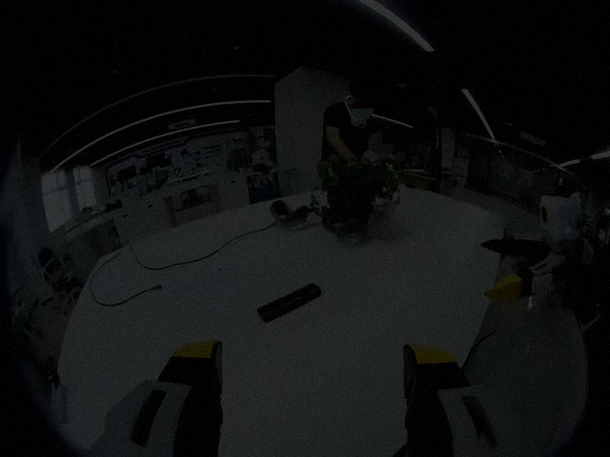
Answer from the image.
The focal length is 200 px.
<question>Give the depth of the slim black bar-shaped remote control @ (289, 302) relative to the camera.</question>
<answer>~41.3cm</answer>
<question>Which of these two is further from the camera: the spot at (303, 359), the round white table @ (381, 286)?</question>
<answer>The round white table @ (381, 286)</answer>
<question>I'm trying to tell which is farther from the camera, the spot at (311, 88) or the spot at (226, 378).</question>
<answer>The spot at (311, 88)</answer>
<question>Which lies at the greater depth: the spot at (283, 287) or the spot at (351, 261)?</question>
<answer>The spot at (351, 261)</answer>
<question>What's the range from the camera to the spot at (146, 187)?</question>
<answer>~350.8cm</answer>
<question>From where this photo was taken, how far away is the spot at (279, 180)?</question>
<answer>~349.7cm</answer>
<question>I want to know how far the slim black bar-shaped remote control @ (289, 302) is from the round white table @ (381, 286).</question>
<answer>~22.3cm</answer>
